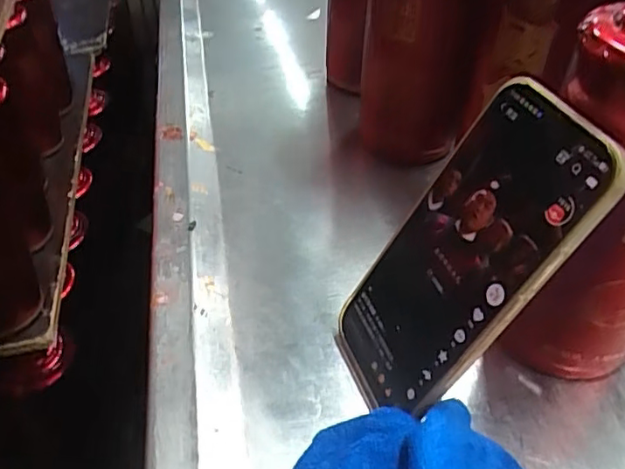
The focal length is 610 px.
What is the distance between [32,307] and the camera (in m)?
0.55

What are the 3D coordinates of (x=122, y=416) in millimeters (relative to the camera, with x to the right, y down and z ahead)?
(-224, 214, 715)

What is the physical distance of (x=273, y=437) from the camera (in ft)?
0.96

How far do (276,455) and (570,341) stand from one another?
153 millimetres

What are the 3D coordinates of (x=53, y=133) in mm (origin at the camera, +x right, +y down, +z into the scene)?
(-306, -120, 717)

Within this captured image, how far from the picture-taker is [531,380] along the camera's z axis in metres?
0.32

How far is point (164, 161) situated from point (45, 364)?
0.26 m

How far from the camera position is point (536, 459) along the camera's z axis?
28.3 centimetres

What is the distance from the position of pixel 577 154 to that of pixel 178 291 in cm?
23.1

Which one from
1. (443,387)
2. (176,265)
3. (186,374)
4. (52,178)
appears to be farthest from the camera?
(52,178)

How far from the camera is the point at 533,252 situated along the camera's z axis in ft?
0.78

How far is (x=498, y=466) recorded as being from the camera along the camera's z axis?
0.862ft

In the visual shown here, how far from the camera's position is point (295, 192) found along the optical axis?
1.464 ft

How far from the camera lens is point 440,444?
25.2 centimetres

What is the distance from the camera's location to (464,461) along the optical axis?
0.832 ft

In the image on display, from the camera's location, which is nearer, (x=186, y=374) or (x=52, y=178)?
(x=186, y=374)

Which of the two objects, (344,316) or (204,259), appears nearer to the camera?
(344,316)

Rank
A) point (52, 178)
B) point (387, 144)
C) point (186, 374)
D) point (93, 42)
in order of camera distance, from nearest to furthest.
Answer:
point (186, 374), point (387, 144), point (52, 178), point (93, 42)

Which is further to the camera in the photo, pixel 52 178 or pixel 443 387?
pixel 52 178

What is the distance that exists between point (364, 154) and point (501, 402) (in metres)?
0.23

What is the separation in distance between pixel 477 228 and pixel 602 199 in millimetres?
58

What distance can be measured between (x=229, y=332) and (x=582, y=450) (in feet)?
0.62

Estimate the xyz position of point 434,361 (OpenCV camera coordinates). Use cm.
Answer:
(5.5, 5.7, 27.4)
